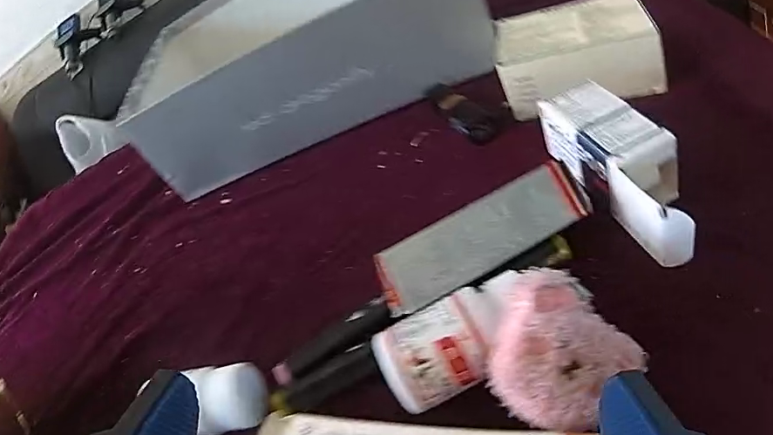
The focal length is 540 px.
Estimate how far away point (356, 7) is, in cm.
32.9
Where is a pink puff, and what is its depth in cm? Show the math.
Pixel: (555, 353)
Edges: (502, 401), (594, 312)
Size in the image = sqrt((594 - 502)**2 + (401 - 312)**2) = 128 px
True size ~ 4.2 cm
Distance = focal length * true size / size in the image = 540 * 4.2 / 128 = 17.7 cm
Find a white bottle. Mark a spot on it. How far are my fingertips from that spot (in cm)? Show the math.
Where the fingertips would meet: pixel (400, 382), depth ~ 12.9 cm
White bottle: pixel (434, 353), depth ~ 18.9 cm
Forward = object depth - fingertip depth = 18.9 - 12.9 = 6.0 cm
Right of the fingertips ~ 1.3 cm
Down from the fingertips ~ 0.6 cm
Distance = sqrt(forward**2 + right**2 + down**2) = sqrt(6.0**2 + 1.3**2 + 0.6**2) = 6.2 cm
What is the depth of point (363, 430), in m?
0.19
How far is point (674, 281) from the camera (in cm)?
20.0
